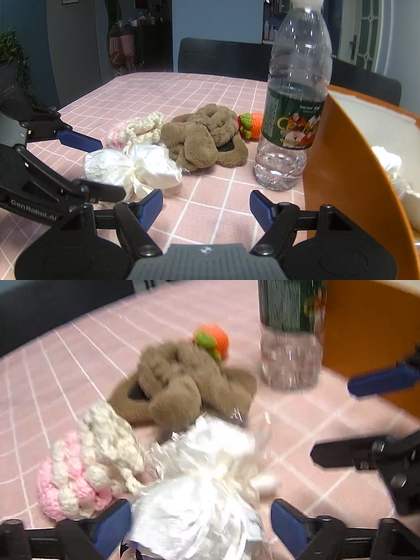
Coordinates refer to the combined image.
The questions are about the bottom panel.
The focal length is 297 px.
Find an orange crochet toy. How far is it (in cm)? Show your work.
Pixel: (213, 341)
Edge pixels: (198, 328), (228, 352)
Apparent size = √((228 − 198)² + (352 − 328)²) = 38 px
Real size ≈ 4.1 cm
Depth = focal length × real size / apparent size = 297 × 4.1 / 38 = 32.0 cm
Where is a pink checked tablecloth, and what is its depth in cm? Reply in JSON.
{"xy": [2, 407], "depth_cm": 33.7}
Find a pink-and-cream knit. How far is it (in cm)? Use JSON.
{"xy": [89, 463], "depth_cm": 18.4}
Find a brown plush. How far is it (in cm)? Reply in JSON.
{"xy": [184, 384], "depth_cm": 21.0}
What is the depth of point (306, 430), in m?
0.229
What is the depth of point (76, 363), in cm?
38.3
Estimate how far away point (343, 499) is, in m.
0.179
